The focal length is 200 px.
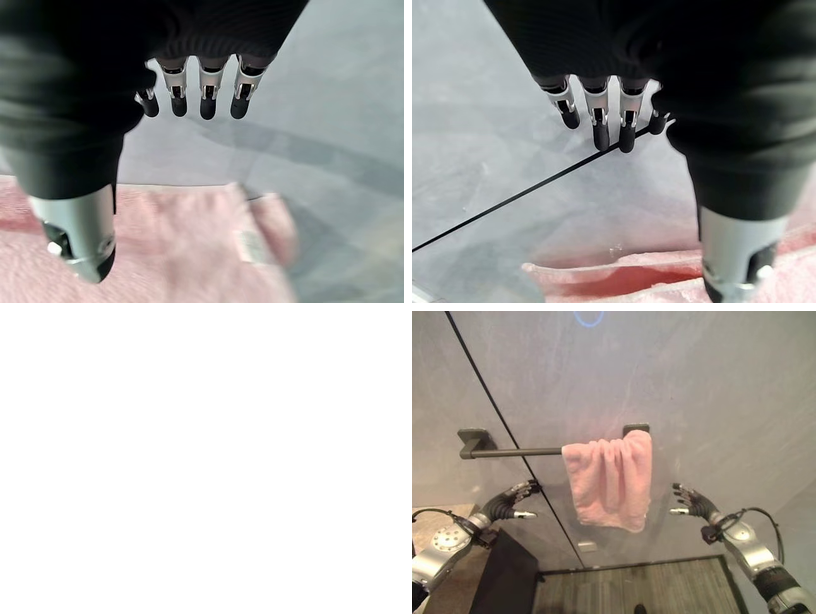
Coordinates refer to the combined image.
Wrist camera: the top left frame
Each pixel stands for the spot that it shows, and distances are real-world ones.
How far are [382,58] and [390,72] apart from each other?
23 millimetres

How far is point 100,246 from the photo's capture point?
3.11 inches

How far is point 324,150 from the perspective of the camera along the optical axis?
0.26m

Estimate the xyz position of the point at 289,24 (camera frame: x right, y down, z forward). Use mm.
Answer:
(38, -53, 77)

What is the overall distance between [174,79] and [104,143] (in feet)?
0.30

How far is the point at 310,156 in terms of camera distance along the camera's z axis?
26.1 cm

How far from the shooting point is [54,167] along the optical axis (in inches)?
2.40

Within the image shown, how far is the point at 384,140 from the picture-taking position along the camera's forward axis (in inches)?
10.58

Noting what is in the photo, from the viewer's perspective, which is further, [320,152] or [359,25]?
[320,152]

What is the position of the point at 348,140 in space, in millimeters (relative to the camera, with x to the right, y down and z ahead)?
(203, -27, 260)

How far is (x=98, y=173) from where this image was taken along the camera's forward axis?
0.07 metres

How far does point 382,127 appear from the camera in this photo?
0.26 m

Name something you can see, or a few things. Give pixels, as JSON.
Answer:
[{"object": "towel", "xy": [183, 252]}]

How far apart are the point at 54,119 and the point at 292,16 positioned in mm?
88

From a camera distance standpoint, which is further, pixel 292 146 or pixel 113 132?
pixel 292 146

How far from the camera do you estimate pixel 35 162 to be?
6.0 centimetres

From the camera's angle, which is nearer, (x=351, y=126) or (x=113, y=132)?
(x=113, y=132)

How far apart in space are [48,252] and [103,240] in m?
0.17
